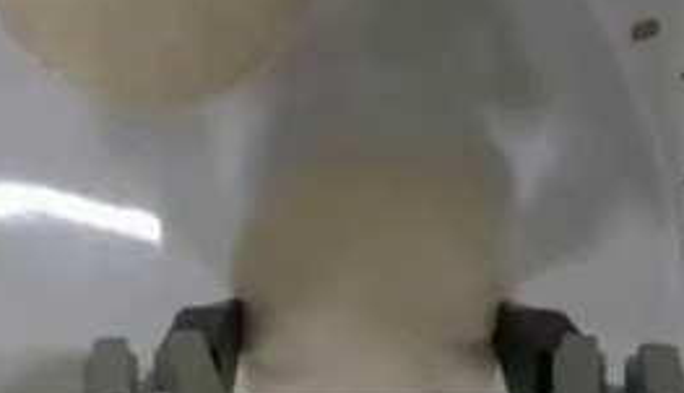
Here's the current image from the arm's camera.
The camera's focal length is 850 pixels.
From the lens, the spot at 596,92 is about 9.0 inches away.
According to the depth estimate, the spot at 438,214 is 9.1 inches from the camera.
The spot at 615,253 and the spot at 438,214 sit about 2.1 inches from each other.
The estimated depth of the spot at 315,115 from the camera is 9.2 inches.
